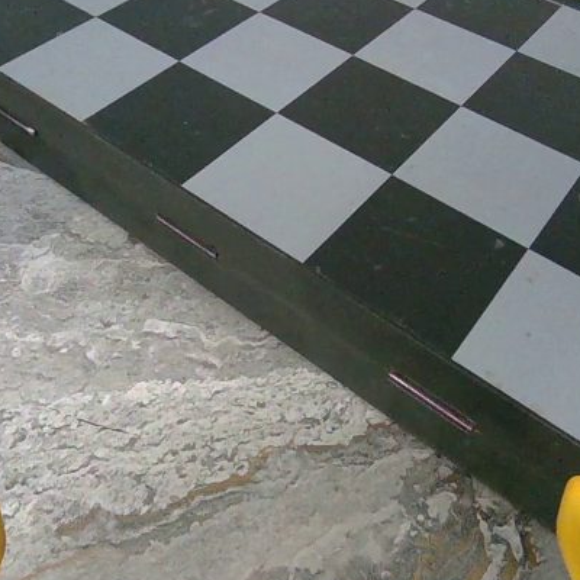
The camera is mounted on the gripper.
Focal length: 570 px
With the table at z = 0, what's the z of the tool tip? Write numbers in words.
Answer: two inches
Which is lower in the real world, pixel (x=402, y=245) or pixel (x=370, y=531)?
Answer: pixel (x=370, y=531)
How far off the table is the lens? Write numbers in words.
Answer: six inches
